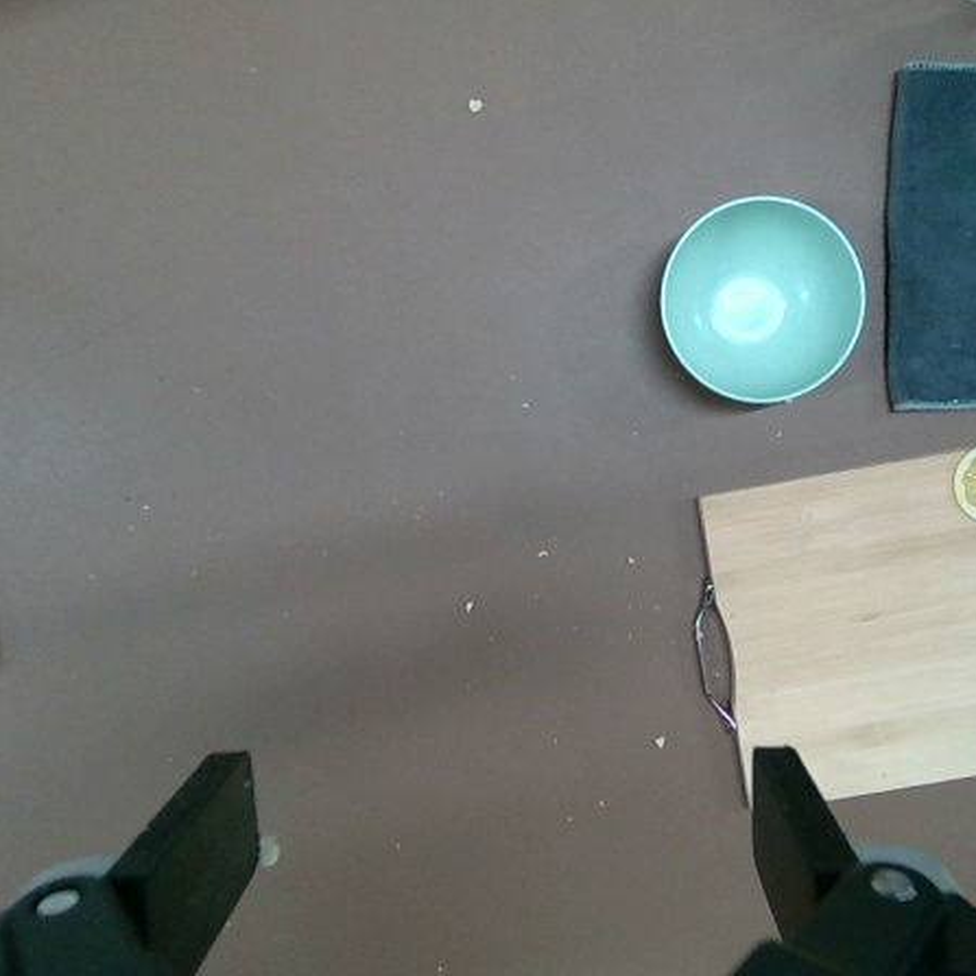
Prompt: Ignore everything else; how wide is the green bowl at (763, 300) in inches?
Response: 5.2

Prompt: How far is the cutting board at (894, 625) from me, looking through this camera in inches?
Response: 23.6

